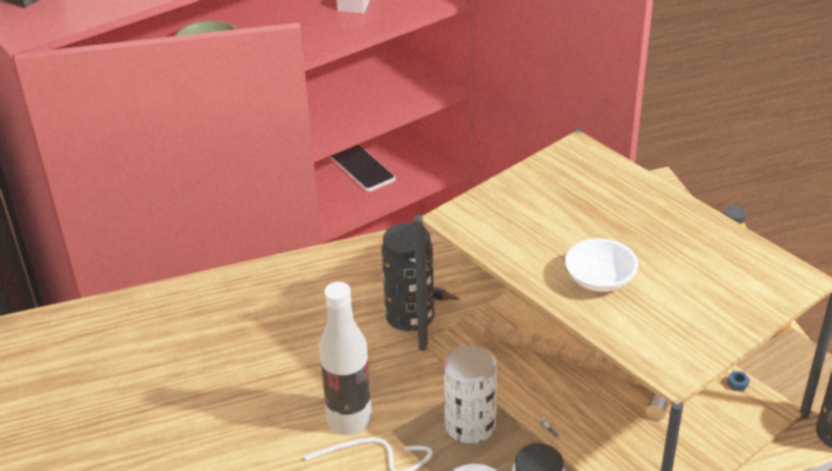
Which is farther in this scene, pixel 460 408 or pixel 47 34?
pixel 47 34

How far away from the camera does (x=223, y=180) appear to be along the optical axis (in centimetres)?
201.3

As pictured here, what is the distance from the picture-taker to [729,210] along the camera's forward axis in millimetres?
1685

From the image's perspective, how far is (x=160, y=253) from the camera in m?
2.089

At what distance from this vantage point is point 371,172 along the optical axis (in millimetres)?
2568

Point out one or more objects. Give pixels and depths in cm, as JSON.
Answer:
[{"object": "nut", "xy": [738, 377], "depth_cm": 162.8}, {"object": "bowl", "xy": [601, 264], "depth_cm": 147.0}]

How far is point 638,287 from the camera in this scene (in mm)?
1442

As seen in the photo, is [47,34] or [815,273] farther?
[47,34]

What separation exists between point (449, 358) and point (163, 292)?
519 mm

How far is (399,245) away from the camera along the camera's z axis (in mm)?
1644

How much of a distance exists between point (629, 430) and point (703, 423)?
99 millimetres

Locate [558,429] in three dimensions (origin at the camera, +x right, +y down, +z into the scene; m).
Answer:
(0.187, 0.253, 1.574)

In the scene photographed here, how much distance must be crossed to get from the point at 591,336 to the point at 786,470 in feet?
1.157

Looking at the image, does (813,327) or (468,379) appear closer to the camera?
(468,379)

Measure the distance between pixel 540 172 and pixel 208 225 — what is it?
690 millimetres

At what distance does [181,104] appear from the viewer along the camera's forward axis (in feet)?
6.258

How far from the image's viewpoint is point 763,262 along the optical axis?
1.471m

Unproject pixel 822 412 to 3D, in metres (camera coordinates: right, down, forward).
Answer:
(0.518, 0.226, 1.534)
